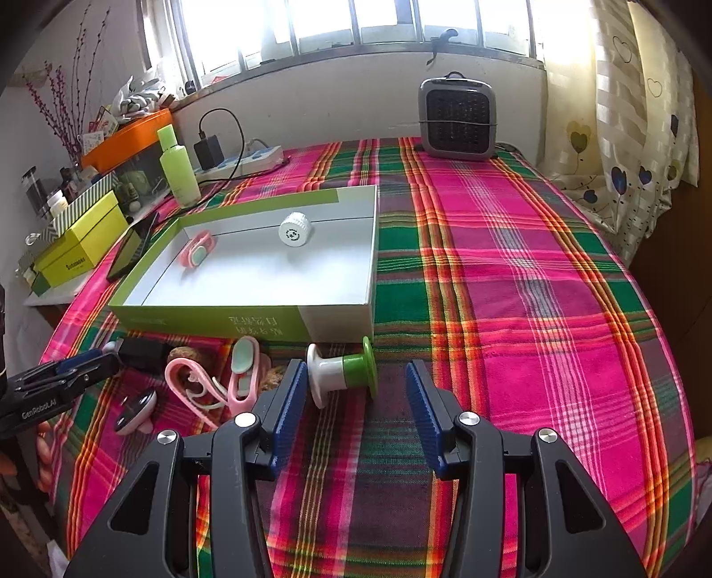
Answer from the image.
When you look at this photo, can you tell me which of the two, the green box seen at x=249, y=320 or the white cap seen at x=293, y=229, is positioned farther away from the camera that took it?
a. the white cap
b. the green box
a.
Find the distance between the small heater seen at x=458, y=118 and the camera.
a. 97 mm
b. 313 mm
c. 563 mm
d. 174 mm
b.
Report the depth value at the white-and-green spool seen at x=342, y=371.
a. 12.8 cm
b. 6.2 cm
a.
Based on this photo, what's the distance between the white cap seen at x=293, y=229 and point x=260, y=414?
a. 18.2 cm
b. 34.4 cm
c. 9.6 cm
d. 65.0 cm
a.
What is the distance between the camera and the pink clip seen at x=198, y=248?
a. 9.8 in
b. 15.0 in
a.
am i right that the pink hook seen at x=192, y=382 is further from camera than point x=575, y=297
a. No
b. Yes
a.
